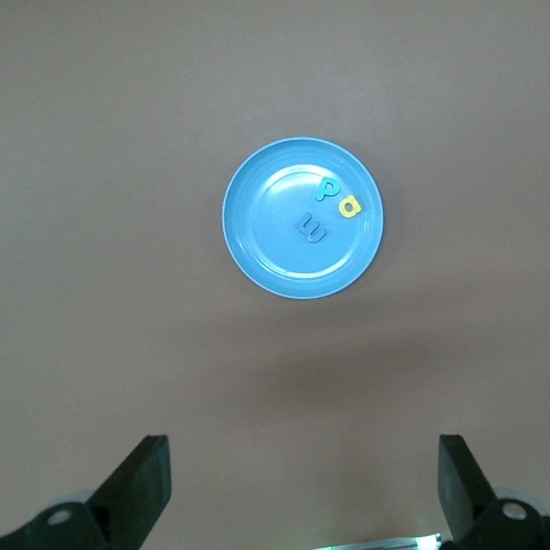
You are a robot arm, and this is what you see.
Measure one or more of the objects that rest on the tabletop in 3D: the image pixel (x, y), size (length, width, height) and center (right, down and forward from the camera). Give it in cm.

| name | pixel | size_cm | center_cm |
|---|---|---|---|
| blue plate | [303, 218] | [19.3, 19.2, 2.0] | [3.5, -6.9, 57.4] |

